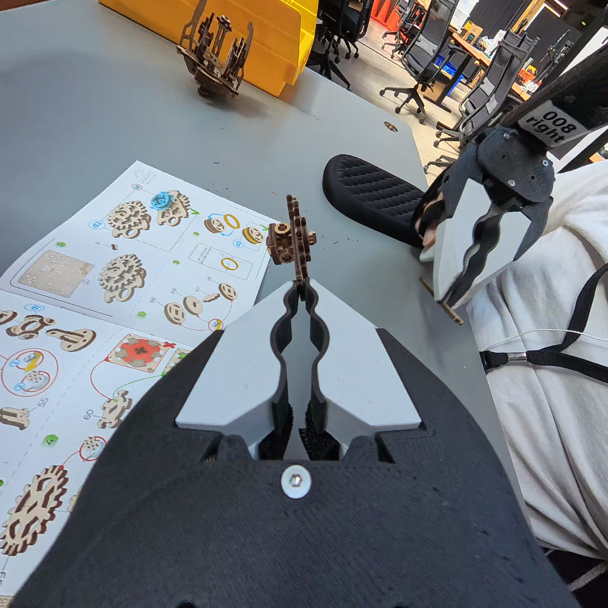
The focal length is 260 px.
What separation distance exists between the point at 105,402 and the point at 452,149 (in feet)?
13.833

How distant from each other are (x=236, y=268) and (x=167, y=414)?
160mm

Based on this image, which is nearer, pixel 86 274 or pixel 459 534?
pixel 459 534

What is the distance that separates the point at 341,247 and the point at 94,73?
1.061 ft

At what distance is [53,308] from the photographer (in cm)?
14.9

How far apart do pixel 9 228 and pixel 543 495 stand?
0.486m

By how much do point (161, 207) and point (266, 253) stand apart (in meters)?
0.096

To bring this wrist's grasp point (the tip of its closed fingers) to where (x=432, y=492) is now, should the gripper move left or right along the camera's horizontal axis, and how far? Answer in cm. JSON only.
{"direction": "right", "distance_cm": 2.5}

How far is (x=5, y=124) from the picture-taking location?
0.665 ft

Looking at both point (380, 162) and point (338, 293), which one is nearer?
point (338, 293)

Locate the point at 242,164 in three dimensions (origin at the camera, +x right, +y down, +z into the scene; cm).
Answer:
(-7.1, -15.9, 29.1)

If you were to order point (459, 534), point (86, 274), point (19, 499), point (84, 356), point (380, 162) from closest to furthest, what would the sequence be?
1. point (459, 534)
2. point (19, 499)
3. point (84, 356)
4. point (86, 274)
5. point (380, 162)

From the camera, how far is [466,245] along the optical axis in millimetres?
196

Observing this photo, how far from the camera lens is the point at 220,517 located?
0.045 metres

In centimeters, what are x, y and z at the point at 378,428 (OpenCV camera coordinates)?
(1.9, 3.1, 6.3)

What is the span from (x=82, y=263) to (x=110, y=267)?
0.015 metres

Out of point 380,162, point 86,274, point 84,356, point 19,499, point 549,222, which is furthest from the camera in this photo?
point 380,162

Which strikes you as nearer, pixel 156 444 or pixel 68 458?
pixel 156 444

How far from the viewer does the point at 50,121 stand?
220 mm

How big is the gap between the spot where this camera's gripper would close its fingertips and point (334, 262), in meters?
0.120

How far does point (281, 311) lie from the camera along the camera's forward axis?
106mm

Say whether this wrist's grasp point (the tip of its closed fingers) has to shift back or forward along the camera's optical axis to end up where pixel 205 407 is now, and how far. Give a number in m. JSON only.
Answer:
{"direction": "back", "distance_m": 0.084}

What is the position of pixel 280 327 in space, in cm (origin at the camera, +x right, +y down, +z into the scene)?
(-0.9, 0.9, 9.8)

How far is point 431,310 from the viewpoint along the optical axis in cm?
28.7

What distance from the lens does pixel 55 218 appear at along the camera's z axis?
179 mm

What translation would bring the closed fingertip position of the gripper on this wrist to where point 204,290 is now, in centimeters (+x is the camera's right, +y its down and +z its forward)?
(-7.4, 0.4, 3.8)

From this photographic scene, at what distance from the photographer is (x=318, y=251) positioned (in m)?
0.265
